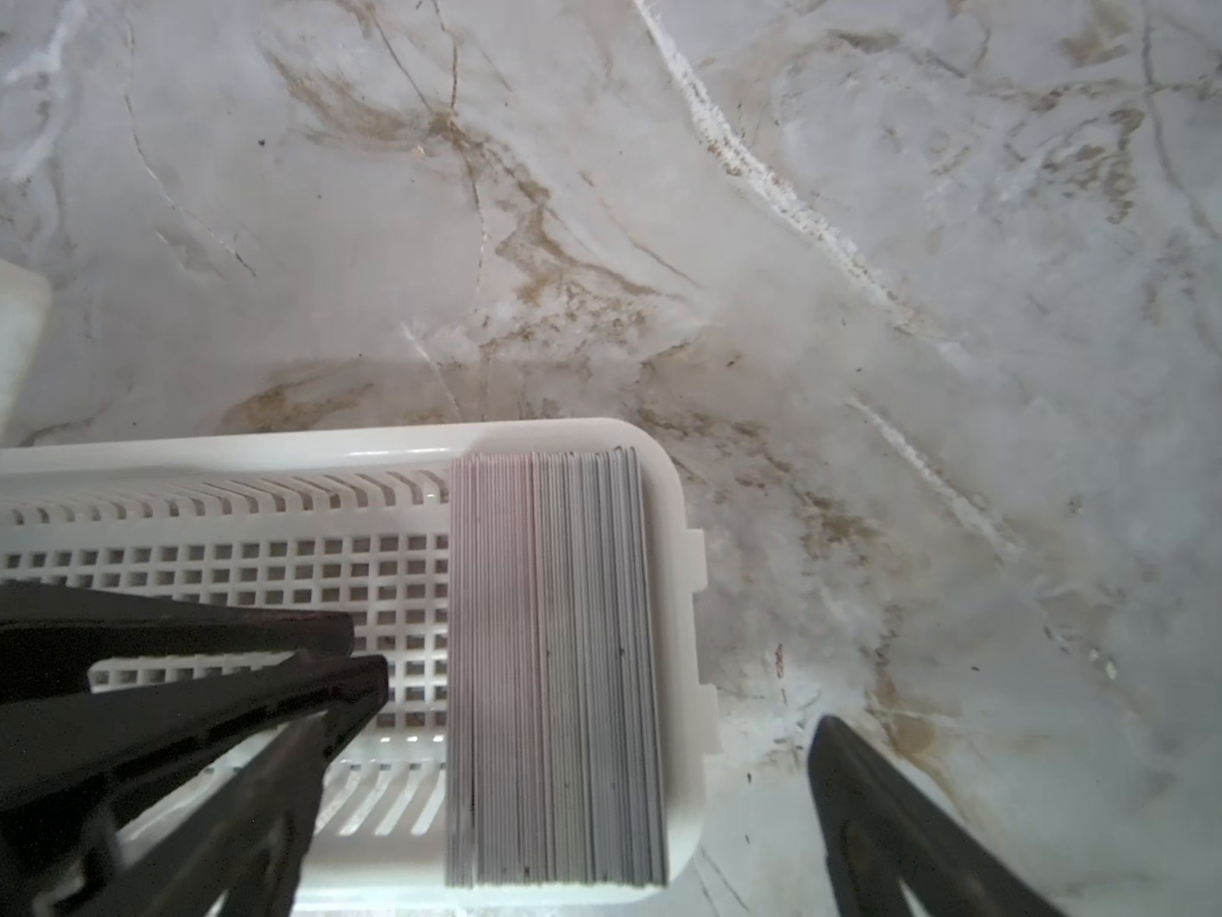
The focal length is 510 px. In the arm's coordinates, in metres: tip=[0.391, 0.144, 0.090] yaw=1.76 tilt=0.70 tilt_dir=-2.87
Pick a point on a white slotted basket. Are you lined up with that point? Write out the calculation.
White slotted basket: pixel (305, 520)
Where the gripper would land if it went straight down: (575, 729)
Offset right in the image ≈ -0.096 m
Offset up in the image ≈ 0.047 m
Image right, in the arm's axes = (cos(yaw), sin(yaw)) = (cos(1.76), sin(1.76)) = (-0.188, 0.982)
Image up, in the arm's axes = (-sin(yaw), cos(yaw)) = (-0.982, -0.188)
Move = offset right × image right + offset up × image up = -0.096 × (-0.188, 0.982) + 0.047 × (-0.982, -0.188) = (-0.028, -0.103) m
Target = tip + move = (0.391, 0.144) + (-0.028, -0.103) = (0.363, 0.041) m
Length of the move = √((-0.028)² + (-0.103)²) = 0.107 m
Lined up (within 0.02 m)? 0.107 ≥ 0.02, so no
